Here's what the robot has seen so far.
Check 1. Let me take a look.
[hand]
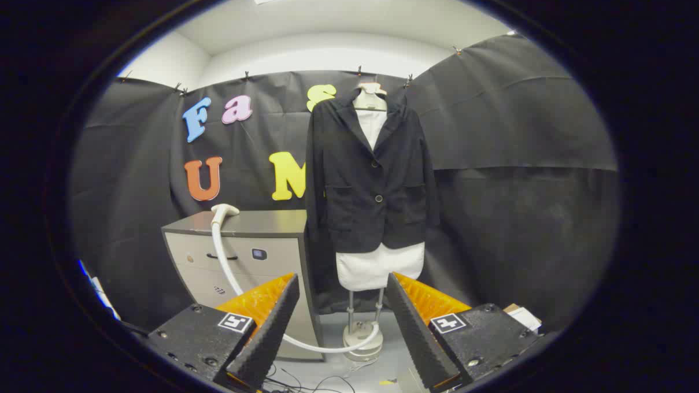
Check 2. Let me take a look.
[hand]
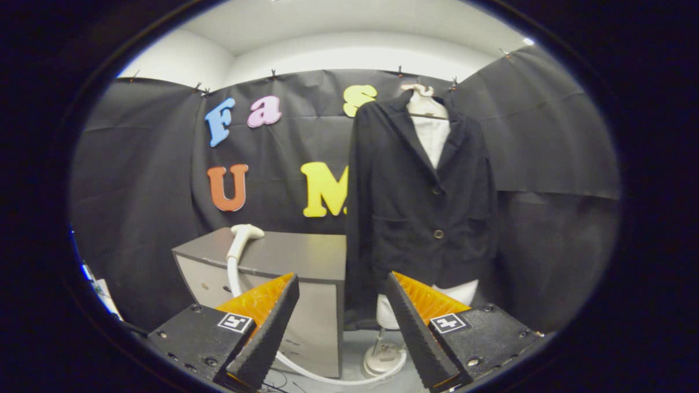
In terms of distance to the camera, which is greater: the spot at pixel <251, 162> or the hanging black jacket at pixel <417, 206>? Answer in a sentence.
Seen from the camera, of the spot at pixel <251, 162> and the hanging black jacket at pixel <417, 206> the further one is the spot at pixel <251, 162>.

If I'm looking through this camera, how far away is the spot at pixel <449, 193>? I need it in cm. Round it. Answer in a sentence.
In camera coordinates, the spot at pixel <449, 193> has a depth of 46 centimeters.

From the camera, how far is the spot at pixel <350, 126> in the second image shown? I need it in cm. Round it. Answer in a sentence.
From the lens, the spot at pixel <350, 126> in the second image shown is about 94 centimeters away.

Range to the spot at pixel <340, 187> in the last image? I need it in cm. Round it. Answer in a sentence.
The camera's distance to the spot at pixel <340, 187> in the last image comes out to 95 centimeters.

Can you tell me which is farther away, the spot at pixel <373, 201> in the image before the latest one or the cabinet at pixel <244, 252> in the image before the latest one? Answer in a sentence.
Given the spot at pixel <373, 201> in the image before the latest one and the cabinet at pixel <244, 252> in the image before the latest one, the farther one from the lens is the spot at pixel <373, 201> in the image before the latest one.

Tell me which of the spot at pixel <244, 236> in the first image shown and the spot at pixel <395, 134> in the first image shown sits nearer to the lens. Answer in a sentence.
Of the spot at pixel <244, 236> in the first image shown and the spot at pixel <395, 134> in the first image shown, the one in front from the camera's view is the spot at pixel <244, 236> in the first image shown.

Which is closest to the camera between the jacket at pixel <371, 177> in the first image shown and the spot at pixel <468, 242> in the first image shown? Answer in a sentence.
Of the two, the jacket at pixel <371, 177> in the first image shown and the spot at pixel <468, 242> in the first image shown, the one nearest the camera is the jacket at pixel <371, 177> in the first image shown.

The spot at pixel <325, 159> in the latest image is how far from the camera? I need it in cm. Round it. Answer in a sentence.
The scene depth at the spot at pixel <325, 159> in the latest image is 93 centimeters.

